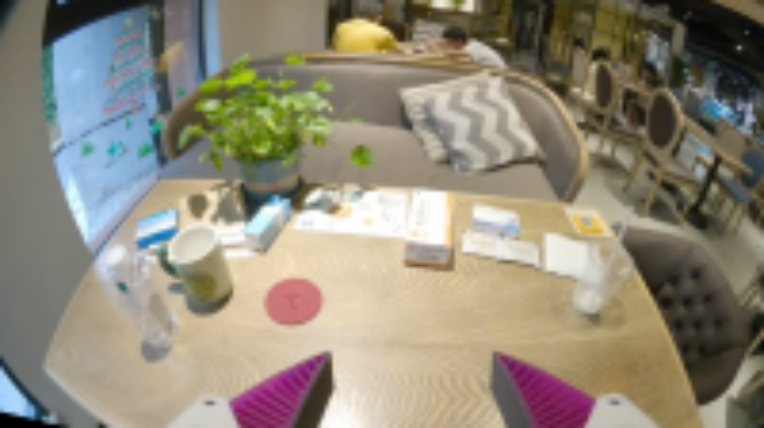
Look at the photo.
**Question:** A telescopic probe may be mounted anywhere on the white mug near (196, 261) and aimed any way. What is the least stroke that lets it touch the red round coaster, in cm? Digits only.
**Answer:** 5.3

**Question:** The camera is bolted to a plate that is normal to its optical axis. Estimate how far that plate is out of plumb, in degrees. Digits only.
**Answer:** 35

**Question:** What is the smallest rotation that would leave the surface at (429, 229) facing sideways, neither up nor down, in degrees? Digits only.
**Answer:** 88

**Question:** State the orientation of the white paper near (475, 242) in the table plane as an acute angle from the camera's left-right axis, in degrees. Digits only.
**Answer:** 15

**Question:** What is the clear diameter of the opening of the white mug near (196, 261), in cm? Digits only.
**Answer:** 7.8

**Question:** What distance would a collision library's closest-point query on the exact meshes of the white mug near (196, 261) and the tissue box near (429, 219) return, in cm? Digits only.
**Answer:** 27.7

